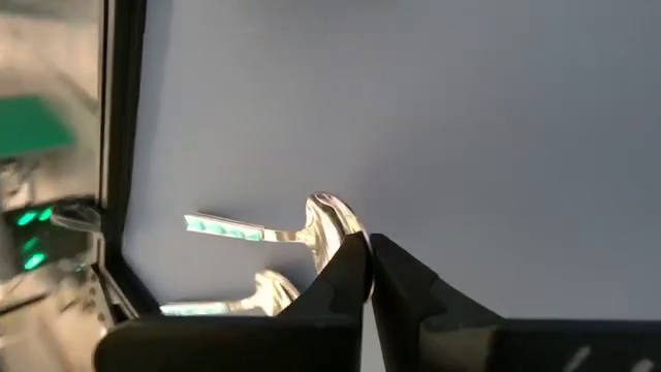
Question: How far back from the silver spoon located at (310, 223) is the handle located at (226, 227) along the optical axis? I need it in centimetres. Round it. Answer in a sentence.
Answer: It's 4 centimetres deeper.

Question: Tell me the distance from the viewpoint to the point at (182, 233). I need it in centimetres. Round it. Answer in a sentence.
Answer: That's 23 centimetres.

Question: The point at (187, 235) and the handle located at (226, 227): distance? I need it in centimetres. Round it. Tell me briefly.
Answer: Roughly 5 centimetres.

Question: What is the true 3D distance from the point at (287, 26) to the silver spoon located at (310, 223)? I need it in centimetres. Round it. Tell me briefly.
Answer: Approximately 9 centimetres.

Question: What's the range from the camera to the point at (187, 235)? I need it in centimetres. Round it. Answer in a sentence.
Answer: I'd say 23 centimetres.

